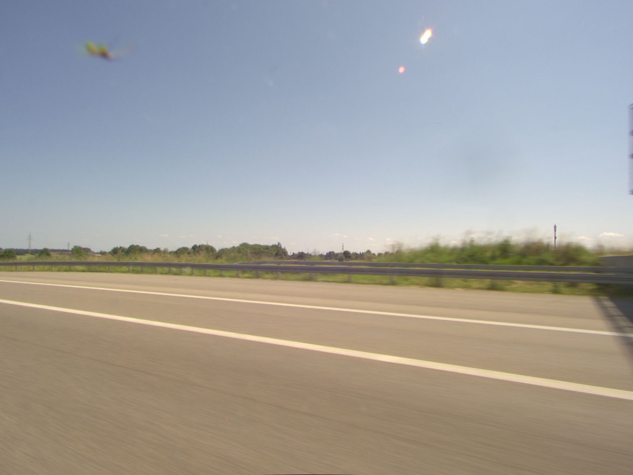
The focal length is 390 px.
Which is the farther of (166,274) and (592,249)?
(166,274)

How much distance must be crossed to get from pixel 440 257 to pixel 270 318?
1243cm

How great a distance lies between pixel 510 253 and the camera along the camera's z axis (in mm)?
17397

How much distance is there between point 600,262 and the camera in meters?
15.6

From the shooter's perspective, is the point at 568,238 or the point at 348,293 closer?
the point at 348,293

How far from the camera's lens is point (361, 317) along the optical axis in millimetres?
8763

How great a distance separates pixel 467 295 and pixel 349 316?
598 centimetres

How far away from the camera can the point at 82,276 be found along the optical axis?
21.9 m

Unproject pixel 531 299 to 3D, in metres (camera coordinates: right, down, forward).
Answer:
(6.66, 1.83, 12.18)

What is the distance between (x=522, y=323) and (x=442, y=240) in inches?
479

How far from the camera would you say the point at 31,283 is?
55.4ft

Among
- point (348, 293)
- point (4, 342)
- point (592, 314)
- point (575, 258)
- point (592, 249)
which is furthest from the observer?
point (592, 249)

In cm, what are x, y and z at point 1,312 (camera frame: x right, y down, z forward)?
(-769, 175, 928)

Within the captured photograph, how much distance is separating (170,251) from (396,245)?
18188 mm

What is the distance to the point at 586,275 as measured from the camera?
15232 millimetres

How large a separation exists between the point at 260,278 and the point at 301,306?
965cm

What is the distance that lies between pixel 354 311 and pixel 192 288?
7.98 metres

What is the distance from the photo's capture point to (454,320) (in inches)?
331

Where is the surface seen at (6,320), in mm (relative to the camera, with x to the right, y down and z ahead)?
(-6624, 1703, 8126)

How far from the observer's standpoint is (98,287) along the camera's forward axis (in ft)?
50.2

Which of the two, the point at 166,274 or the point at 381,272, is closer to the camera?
the point at 381,272

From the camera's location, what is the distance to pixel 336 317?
8.77 meters

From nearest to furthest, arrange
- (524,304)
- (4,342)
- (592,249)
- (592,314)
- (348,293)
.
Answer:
(4,342), (592,314), (524,304), (348,293), (592,249)
